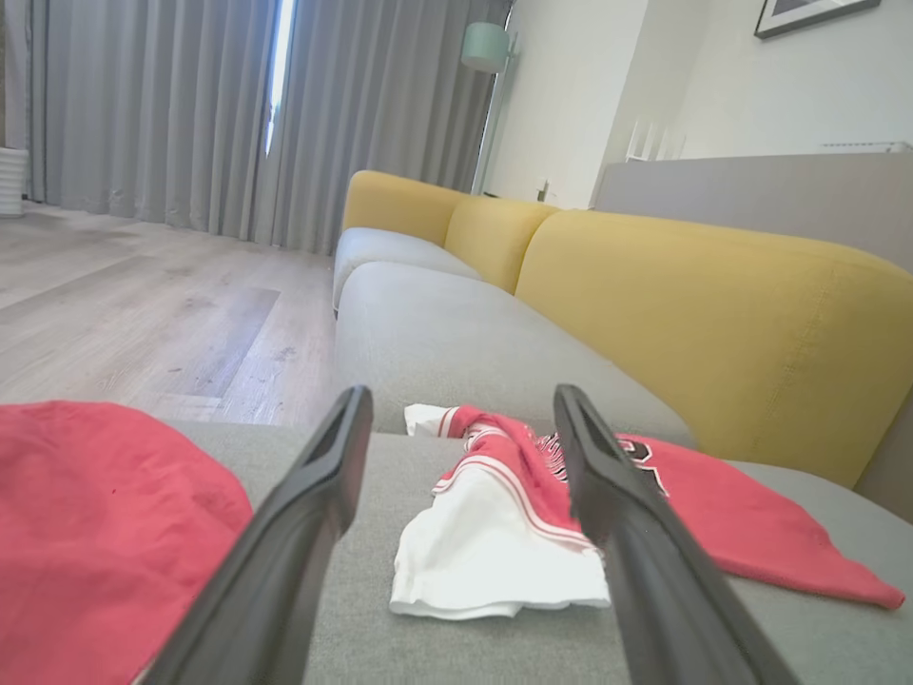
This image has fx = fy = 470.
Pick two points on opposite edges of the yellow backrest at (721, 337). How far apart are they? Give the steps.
True span ≈ 108.4 cm
Edges: (517, 291), (912, 381)
Span in the image = √((912 − 517)² + (381 − 291)²) = 405 px
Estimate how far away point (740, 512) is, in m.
0.413
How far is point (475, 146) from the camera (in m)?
3.491
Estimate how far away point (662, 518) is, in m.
0.069
